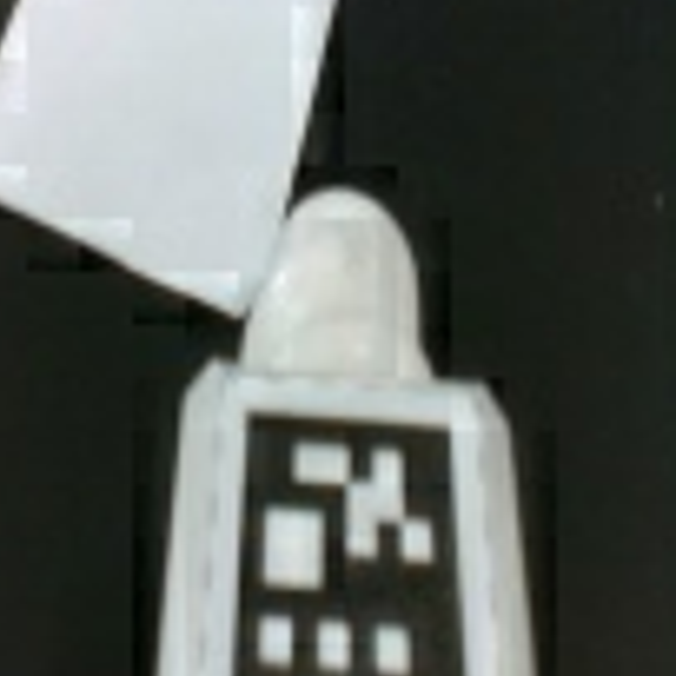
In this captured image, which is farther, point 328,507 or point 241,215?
point 241,215

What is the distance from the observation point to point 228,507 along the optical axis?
95 millimetres

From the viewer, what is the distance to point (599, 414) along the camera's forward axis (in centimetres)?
14.4

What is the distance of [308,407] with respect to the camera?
10.1 cm

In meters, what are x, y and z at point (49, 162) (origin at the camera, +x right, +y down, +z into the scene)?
(-0.044, -0.015, 0.155)

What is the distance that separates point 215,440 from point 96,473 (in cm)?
4.3

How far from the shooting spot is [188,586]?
3.63 inches

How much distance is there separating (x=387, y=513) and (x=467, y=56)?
82 millimetres

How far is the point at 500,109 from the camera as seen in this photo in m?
0.17

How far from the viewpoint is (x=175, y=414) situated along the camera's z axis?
140mm

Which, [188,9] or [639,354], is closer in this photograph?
[639,354]

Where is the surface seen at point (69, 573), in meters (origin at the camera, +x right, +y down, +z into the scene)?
(-0.034, 0.017, 0.130)

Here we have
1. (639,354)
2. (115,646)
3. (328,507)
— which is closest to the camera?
(328,507)

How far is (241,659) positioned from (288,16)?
0.307 ft

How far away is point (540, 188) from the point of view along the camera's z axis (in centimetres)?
15.9

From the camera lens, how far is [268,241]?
0.15 meters

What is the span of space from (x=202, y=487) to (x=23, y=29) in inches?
3.40

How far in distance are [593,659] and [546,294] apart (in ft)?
0.11

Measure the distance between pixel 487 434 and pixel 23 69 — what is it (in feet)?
0.30

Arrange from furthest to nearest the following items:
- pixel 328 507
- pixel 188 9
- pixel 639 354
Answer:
pixel 188 9
pixel 639 354
pixel 328 507

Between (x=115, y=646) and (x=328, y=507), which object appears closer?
(x=328, y=507)

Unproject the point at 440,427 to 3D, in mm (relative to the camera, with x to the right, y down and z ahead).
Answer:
(10, 5, 101)

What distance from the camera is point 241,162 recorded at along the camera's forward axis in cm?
15.7
